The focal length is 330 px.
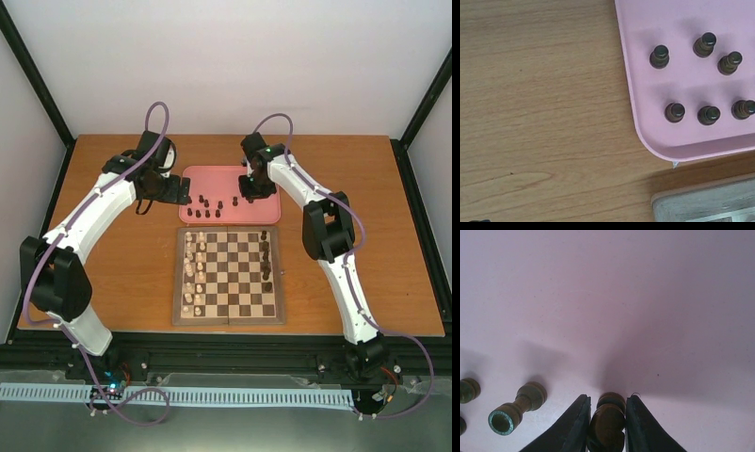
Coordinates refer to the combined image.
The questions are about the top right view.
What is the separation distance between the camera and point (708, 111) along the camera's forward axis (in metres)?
0.243

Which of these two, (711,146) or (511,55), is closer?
(711,146)

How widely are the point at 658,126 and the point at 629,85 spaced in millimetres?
40

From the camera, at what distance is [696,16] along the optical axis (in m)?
0.268

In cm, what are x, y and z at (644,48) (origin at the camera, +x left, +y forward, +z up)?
(-3.1, 26.9, 5.0)

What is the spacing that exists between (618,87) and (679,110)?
5.4 centimetres

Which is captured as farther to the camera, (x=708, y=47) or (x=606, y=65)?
(x=606, y=65)

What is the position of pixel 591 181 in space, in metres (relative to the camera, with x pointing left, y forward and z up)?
(0.012, 0.262, -0.055)

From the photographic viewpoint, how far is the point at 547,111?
271mm

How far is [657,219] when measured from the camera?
233 mm

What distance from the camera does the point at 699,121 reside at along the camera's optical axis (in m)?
0.259

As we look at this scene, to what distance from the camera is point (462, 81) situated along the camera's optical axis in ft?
0.915

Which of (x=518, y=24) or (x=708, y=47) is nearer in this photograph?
(x=708, y=47)

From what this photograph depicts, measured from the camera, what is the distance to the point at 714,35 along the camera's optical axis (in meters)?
0.242

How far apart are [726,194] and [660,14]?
15.2cm

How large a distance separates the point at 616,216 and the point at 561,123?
0.277 feet

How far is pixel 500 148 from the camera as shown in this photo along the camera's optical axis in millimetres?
271

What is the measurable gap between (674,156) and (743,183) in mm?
55

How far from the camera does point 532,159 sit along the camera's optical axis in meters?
0.268

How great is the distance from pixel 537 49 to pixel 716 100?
0.151m

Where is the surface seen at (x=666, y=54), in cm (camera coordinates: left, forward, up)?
(-4.4, 24.5, 4.2)
